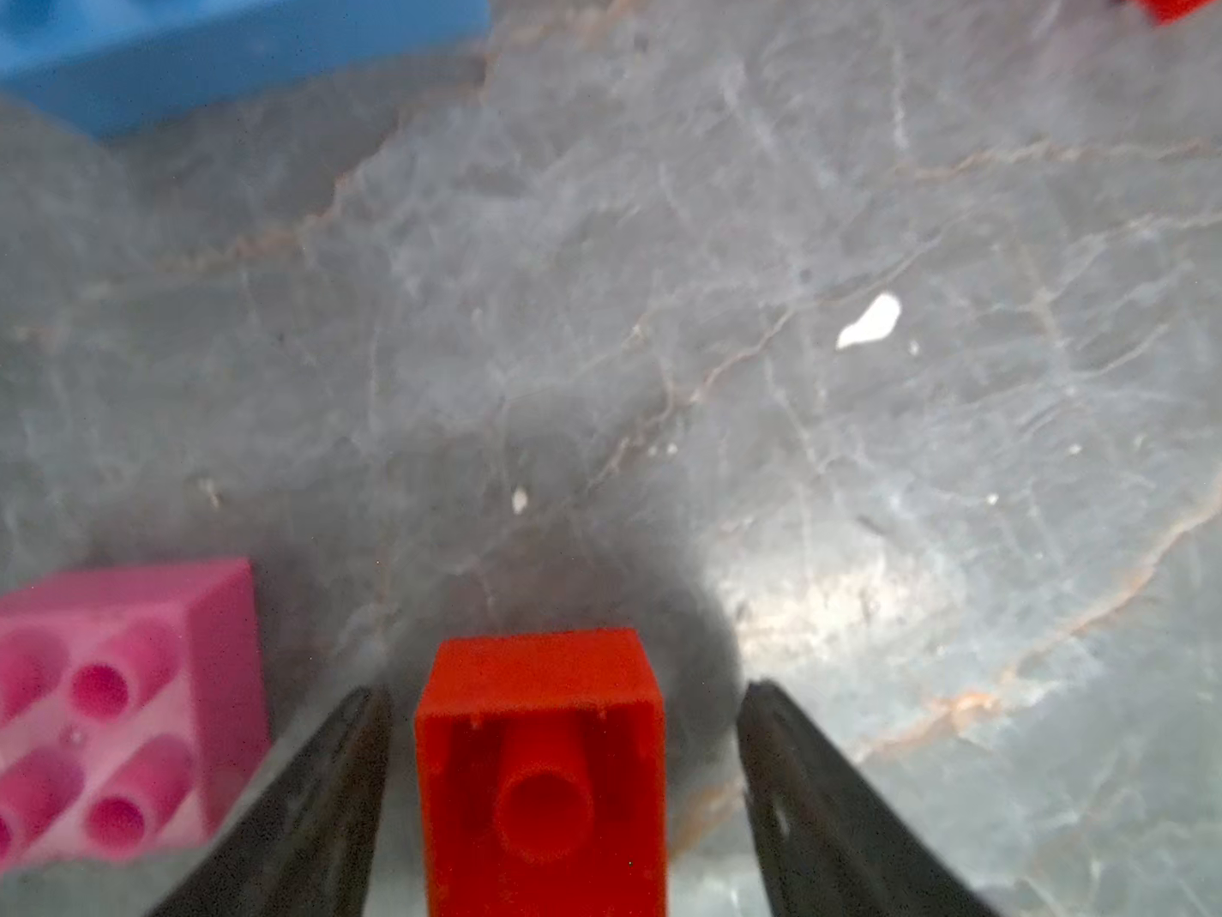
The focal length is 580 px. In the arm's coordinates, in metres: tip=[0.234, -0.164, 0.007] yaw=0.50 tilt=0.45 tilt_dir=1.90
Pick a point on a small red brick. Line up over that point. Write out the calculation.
Small red brick: pixel (540, 769)
Going straight down, the gripper lands at: (561, 732)
Error right in the image ≈ -0.004 m
Error up in the image ≈ 0.007 m (as if seen from straight overhead; perspective puts the point's pixel below the landing spot)
Image right, in the arm's axes = (cos(yaw), sin(yaw)) = (cos(0.50), sin(0.50)) = (0.878, 0.479)
Image up, in the arm's axes = (-sin(yaw), cos(yaw)) = (-0.479, 0.878)
Move = error right * image right + error up * image up = -0.004 * (0.878, 0.479) + 0.007 * (-0.479, 0.878) = (-0.007, 0.004) m
Goal = tip + move = (0.234, -0.164) + (-0.007, 0.004) = (0.227, -0.160) m
Length of the move = sqrt((-0.007)^2 + 0.004^2) = 0.008 m
Lined up already (within 0.02 m)? 0.008 < 0.02, so yes
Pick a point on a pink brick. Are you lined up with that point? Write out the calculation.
Pink brick: pixel (99, 717)
Going straight down, the gripper lands at: (561, 732)
Error right in the image ≈ -0.058 m
Error up in the image ≈ 0.016 m
Image right, in the arm's axes = (cos(yaw), sin(yaw)) = (cos(0.50), sin(0.50)) = (0.878, 0.479)
Image up, in the arm's axes = (-sin(yaw), cos(yaw)) = (-0.479, 0.878)
Move = error right * image right + error up * image up = -0.058 * (0.878, 0.479) + 0.016 * (-0.479, 0.878) = (-0.059, -0.014) m
Goal = tip + move = (0.234, -0.164) + (-0.059, -0.014) = (0.175, -0.178) m
Length of the move = sqrt((-0.059)^2 + (-0.014)^2) = 0.061 m
Lined up (within 0.02 m)? 0.061 >= 0.02, so no
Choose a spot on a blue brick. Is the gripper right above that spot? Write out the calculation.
Blue brick: pixel (207, 3)
Going straight down, the gripper lands at: (561, 732)
Error right in the image ≈ -0.044 m
Error up in the image ≈ 0.097 m
Image right, in the arm's axes = (cos(yaw), sin(yaw)) = (cos(0.50), sin(0.50)) = (0.878, 0.479)
Image up, in the arm's axes = (-sin(yaw), cos(yaw)) = (-0.479, 0.878)
Move = error right * image right + error up * image up = -0.044 * (0.878, 0.479) + 0.097 * (-0.479, 0.878) = (-0.085, 0.064) m
Goal = tip + move = (0.234, -0.164) + (-0.085, 0.064) = (0.149, -0.100) m
Length of the move = sqrt((-0.085)^2 + 0.064^2) = 0.106 m
Lined up (within 0.02 m)? 0.106 >= 0.02, so no
